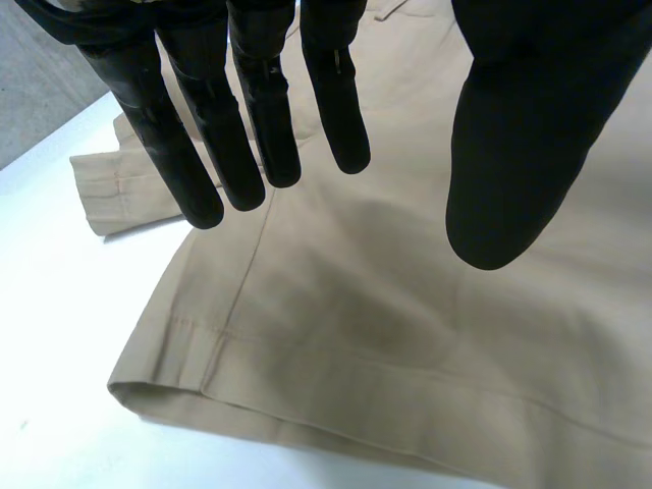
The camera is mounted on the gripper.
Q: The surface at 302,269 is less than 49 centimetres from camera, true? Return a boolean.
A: True
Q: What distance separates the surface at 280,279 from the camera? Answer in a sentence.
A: The camera is separated from the surface at 280,279 by 23.1 centimetres.
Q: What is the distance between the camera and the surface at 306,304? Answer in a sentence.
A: The surface at 306,304 sits 21.8 centimetres from the camera.
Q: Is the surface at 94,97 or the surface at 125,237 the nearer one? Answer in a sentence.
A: Comparing how far the surface at 94,97 and the surface at 125,237 are from the camera, the nearer is the surface at 125,237.
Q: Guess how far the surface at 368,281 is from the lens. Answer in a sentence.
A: From the lens, the surface at 368,281 is about 21.4 centimetres away.
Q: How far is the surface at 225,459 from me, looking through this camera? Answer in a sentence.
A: Measured from the camera, the surface at 225,459 is 18.9 centimetres away.
